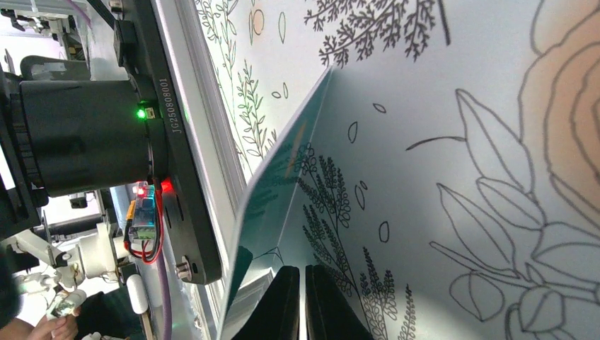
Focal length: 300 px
[request] Depth order question: does the surface at (139, 54) come after the surface at (315, 243) going away from the camera?
[reply] Yep
[request] Distance from camera to the surface at (172, 165) minus distance to the surface at (402, 227): what is it?
[reply] ~4.0 inches
[request] Estimate how far from the lens the surface at (207, 253) is.
[reply] ~6.3 inches
[request] How far is the surface at (302, 178) from where the picture was taken?
[reply] ~3.7 inches
